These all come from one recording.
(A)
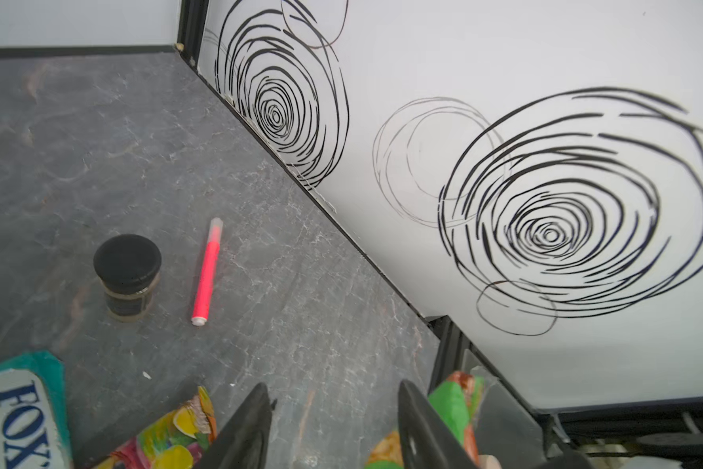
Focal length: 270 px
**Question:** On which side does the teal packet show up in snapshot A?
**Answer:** left

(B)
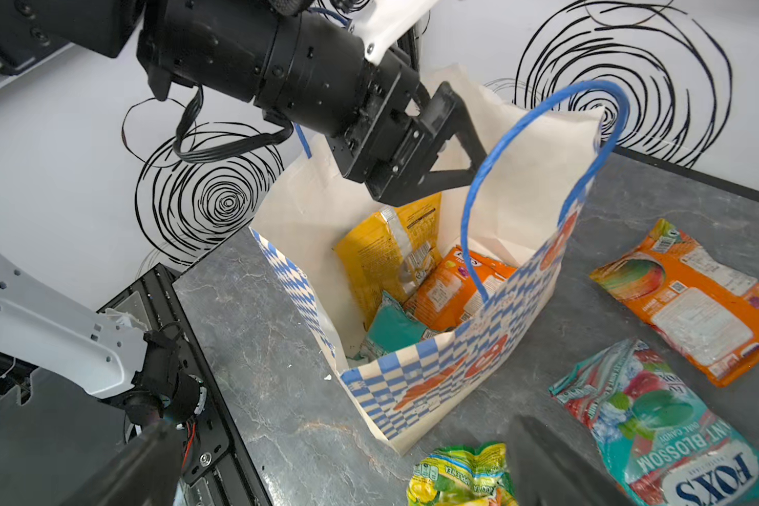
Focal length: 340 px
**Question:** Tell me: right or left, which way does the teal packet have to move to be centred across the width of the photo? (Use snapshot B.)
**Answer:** left

